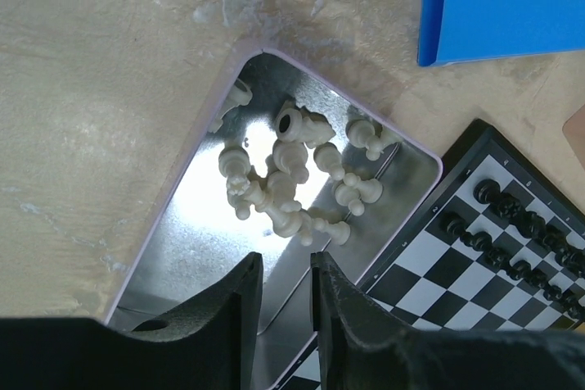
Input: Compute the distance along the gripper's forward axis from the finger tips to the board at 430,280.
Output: Roughly 5.4 cm ahead of the tips.
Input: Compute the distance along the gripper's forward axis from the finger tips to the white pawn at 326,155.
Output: Roughly 7.4 cm ahead of the tips.
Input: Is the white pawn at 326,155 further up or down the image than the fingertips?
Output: The white pawn at 326,155 is further up in the image.
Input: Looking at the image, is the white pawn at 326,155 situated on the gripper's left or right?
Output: The white pawn at 326,155? right.
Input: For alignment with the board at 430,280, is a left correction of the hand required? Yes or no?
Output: no
